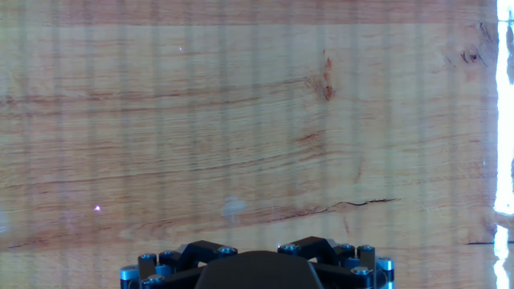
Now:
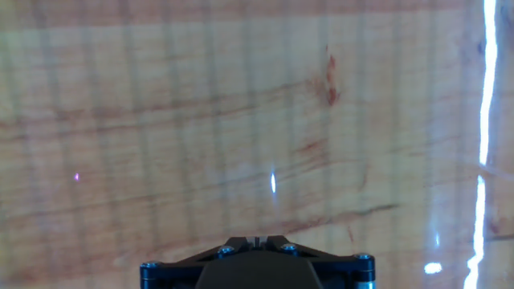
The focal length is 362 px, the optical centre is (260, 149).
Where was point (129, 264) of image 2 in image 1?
[134, 237]
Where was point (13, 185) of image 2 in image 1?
[43, 155]
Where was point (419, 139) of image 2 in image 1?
[411, 136]
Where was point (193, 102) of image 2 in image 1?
[205, 91]
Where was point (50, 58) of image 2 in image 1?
[91, 48]
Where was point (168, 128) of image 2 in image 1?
[182, 113]
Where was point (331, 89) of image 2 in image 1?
[328, 86]
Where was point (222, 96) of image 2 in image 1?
[231, 87]
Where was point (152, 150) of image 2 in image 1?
[166, 131]
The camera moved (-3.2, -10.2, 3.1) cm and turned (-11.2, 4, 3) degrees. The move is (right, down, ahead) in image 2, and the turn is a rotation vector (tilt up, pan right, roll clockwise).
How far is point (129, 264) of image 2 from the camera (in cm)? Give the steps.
Same point in image 1: (134, 237)
Lens distortion: small
With the camera's turn undone = (134, 237) rotated by (11.2, -4, -3) degrees = (112, 173)
Shift in y = 173 - 264 = -91 px
Pixels from centre = 173 - 149 = 24 px
Depth = (focal length * move down - pixels from centre * move ahead) / shift = (362 * (-10.2) - 24 * 3.1) / (-91) = (-3692.4 - 74.4) / (-91) = -3766.8 / (-91) = 41.4 cm
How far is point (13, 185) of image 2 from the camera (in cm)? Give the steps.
Same point in image 1: (43, 155)
Lens distortion: small
With the camera's turn undone = (43, 155) rotated by (11.2, -4, -3) degrees = (3, 95)
Shift in y = 95 - 185 = -90 px
Pixels from centre = 95 - 149 = -54 px
Depth = (focal length * move down - pixels from centre * move ahead) / shift = (362 * (-10.2) - (-54) * 3.1) / (-90) = (-3692.4 - (-167.4)) / (-90) = -3525 / (-90) = 39.2 cm
